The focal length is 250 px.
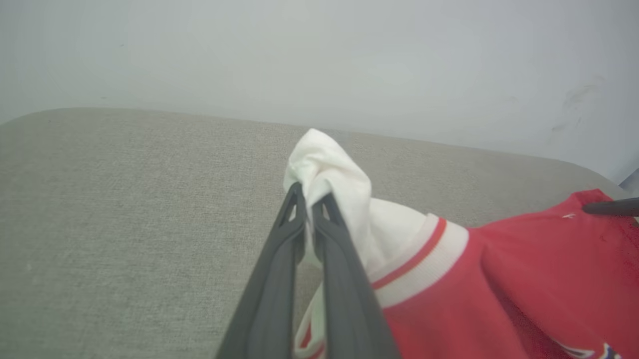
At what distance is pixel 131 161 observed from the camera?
257mm

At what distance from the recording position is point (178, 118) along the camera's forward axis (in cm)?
36.1

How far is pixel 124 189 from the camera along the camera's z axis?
0.224 meters

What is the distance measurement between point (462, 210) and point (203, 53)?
50.3 cm

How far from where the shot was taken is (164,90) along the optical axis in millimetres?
499

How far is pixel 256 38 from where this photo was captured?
451 mm

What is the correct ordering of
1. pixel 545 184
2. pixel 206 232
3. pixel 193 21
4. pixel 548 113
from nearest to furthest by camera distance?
pixel 206 232 → pixel 545 184 → pixel 193 21 → pixel 548 113

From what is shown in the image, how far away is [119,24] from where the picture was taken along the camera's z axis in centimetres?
42.0

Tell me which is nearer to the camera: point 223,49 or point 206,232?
point 206,232

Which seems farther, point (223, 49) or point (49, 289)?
point (223, 49)

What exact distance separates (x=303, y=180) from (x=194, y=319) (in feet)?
0.431

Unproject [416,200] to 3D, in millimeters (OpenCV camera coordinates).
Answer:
(112, 34, 280)

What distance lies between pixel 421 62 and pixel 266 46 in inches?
12.42

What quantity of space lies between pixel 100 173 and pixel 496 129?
79.2 centimetres

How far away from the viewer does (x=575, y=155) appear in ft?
2.305

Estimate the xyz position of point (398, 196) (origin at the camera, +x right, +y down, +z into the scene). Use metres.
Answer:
(0.092, 0.029, 0.280)

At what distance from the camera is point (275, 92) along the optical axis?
1.693ft

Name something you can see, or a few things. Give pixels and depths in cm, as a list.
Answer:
- plain pale wall (349, 60): 48.9 cm
